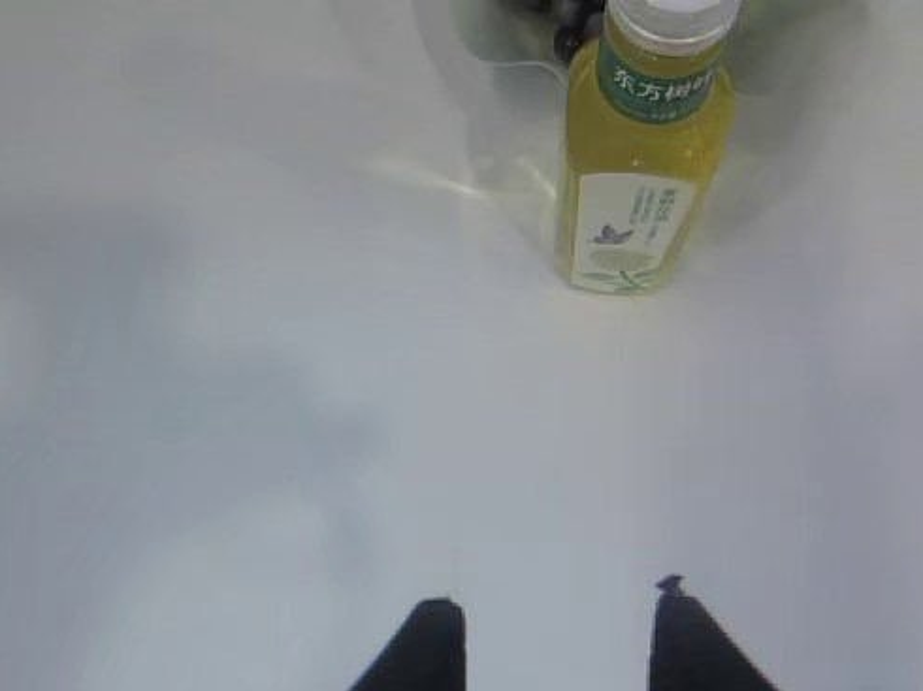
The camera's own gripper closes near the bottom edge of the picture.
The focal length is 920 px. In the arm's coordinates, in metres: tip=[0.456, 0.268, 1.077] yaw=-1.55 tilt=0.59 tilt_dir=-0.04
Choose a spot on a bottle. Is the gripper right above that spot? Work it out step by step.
Bottle: pixel (648, 89)
Spot straight below the gripper: (522, 640)
Gap right in the image ~ 0.038 m
Gap up in the image ~ 0.178 m
Image right, in the arm's axes = (cos(yaw), sin(yaw)) = (cos(-1.55), sin(-1.55)) = (0.021, -1.000)
Image up, in the arm's axes = (-sin(yaw), cos(yaw)) = (1.000, 0.021)
Move = gap right * image right + gap up * image up = 0.038 * (0.021, -1.000) + 0.178 * (1.000, 0.021) = (0.179, -0.034) m
Goal = tip + move = (0.456, 0.268) + (0.179, -0.034) = (0.635, 0.234) m
Distance to move = sqrt(0.179**2 + (-0.034)**2) = 0.182 m
Lined up (within 0.02 m)? 0.182 >= 0.02, so no
